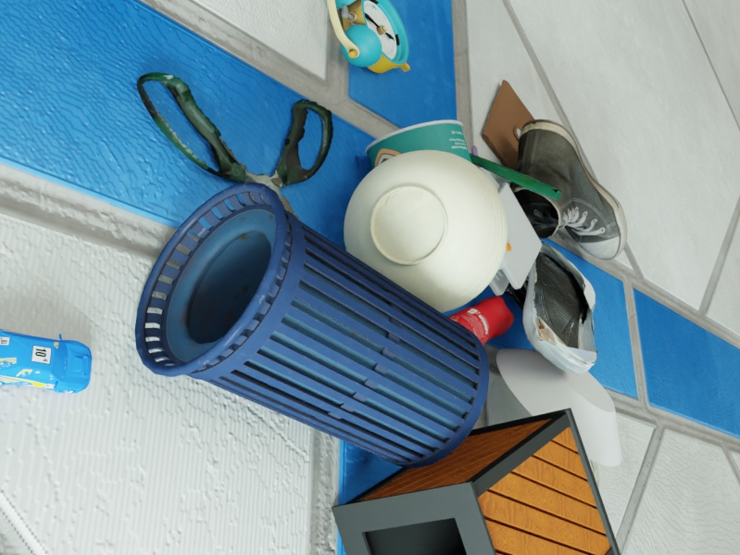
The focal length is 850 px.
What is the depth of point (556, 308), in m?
0.933
